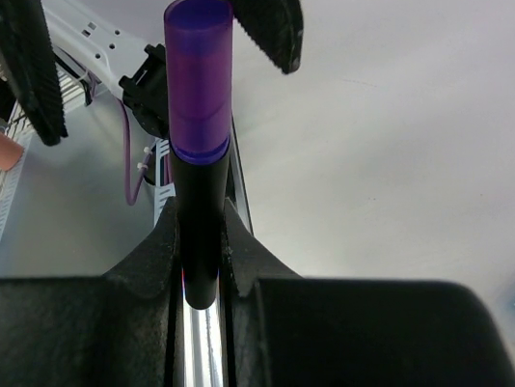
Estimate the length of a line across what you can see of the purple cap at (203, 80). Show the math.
Actual size ≈ 1.4 cm
Endpoints: (168, 80), (230, 80)
Size in the image = 230 - 168 = 62 px
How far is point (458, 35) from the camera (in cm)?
40.8
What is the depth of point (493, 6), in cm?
40.5
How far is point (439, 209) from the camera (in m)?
0.324
